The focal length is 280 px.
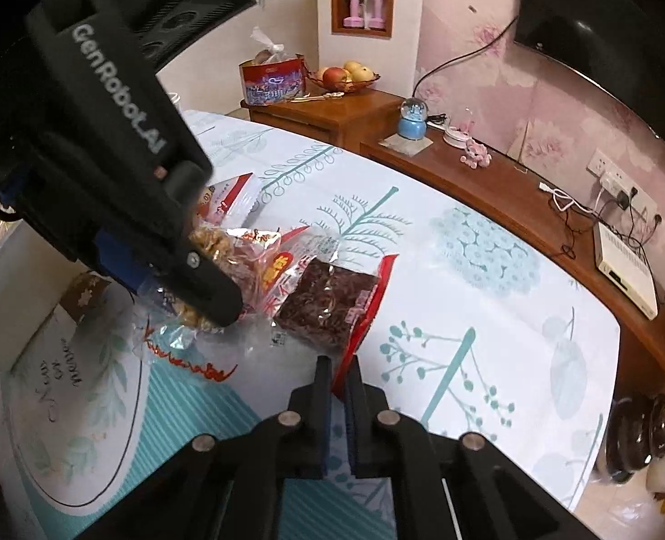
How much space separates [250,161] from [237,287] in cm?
18.6

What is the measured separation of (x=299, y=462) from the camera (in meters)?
0.060

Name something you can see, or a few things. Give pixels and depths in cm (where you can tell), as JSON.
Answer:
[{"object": "wooden sideboard", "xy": [516, 206], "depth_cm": 67.4}, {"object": "red-labelled clear pack", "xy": [285, 269]}, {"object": "teal placemat", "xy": [176, 410], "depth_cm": 11.3}]

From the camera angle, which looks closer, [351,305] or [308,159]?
[351,305]

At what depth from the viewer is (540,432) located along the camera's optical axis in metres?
0.098

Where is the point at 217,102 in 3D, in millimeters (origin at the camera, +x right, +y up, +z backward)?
(-880, 1308, -1717)

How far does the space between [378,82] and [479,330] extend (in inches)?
44.41

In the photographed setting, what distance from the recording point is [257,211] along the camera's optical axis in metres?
0.199

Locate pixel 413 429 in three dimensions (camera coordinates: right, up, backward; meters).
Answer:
(0.023, -0.045, -0.068)

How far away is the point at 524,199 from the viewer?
0.701 m

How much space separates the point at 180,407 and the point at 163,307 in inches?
2.14

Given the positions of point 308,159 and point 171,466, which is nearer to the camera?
point 171,466

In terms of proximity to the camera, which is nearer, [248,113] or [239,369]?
[239,369]

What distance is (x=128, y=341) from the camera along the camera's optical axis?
0.136 m

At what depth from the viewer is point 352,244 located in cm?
17.6

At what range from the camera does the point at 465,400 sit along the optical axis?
115 millimetres

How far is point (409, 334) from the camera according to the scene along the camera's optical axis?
138 mm

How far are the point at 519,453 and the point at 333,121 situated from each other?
2.685 feet
